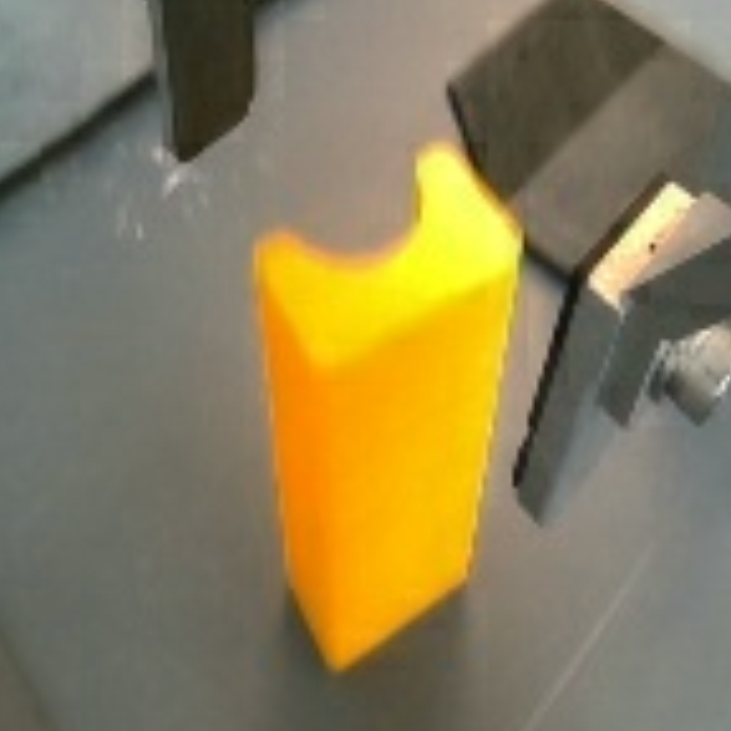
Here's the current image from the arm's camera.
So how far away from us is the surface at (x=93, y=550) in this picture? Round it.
24 centimeters

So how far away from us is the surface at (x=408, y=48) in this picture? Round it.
37 centimeters

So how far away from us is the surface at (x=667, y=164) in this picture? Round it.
32 centimeters

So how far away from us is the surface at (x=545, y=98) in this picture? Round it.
32 centimeters

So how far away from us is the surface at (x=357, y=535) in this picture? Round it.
19 centimeters

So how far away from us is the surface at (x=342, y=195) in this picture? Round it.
32 centimeters

